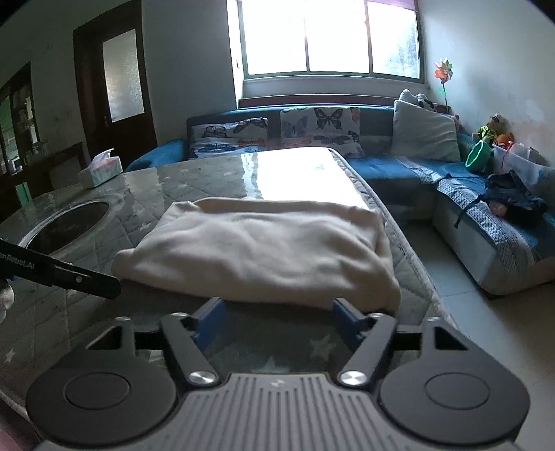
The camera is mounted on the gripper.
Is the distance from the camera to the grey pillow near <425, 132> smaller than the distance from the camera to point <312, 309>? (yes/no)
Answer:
No
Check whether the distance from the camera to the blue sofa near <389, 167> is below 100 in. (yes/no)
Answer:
Yes
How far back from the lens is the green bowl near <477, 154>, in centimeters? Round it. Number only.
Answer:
127
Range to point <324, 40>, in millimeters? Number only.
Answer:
2040
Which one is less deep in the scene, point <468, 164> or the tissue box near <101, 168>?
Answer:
tissue box near <101, 168>
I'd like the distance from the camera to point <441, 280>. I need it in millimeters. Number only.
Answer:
1062
